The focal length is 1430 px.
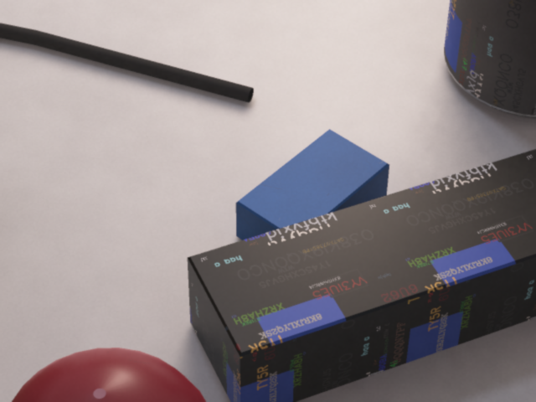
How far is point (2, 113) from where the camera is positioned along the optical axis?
0.567 meters

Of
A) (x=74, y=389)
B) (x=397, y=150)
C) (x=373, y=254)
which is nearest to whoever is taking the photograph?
(x=74, y=389)

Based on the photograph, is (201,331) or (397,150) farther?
(397,150)

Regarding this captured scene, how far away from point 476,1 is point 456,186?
8.8cm

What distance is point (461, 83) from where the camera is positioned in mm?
574

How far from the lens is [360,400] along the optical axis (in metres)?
0.470

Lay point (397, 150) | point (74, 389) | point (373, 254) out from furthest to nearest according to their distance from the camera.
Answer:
point (397, 150)
point (373, 254)
point (74, 389)

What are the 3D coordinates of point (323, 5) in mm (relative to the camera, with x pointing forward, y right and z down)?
(618, 24, -85)

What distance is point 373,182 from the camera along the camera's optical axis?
520 millimetres

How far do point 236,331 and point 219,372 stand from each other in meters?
0.032

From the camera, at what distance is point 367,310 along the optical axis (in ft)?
1.482

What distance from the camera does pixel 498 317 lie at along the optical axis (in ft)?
1.591

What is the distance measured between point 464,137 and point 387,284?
0.392ft

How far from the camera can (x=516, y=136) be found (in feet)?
1.839

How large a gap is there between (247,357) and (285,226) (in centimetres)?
7.2

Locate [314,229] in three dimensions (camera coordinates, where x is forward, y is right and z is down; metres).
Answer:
(0.476, 0.015, 0.010)

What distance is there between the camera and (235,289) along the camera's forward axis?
0.457 m

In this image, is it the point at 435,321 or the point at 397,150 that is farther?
the point at 397,150

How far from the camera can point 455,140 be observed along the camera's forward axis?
0.559 m

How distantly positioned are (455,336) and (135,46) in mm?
199

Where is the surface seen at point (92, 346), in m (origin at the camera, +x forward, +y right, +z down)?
(0.486, -0.060, 0.049)

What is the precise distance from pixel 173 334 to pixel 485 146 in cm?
15.0
